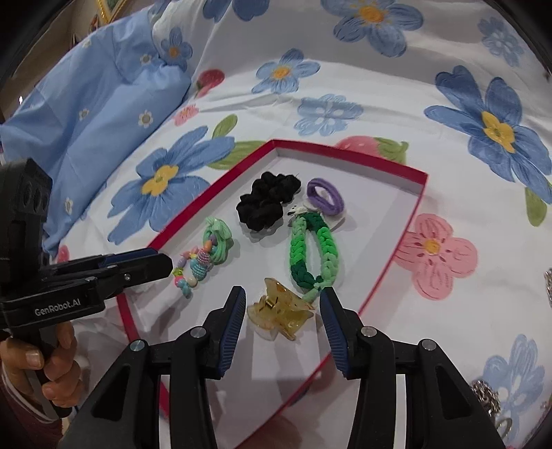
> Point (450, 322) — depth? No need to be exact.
4 in
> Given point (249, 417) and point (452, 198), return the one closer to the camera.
point (249, 417)
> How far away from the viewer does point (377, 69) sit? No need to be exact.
10 in
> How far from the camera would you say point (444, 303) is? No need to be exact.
5 in
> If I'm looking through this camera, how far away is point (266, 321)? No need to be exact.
5 in
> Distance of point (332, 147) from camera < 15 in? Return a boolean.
true
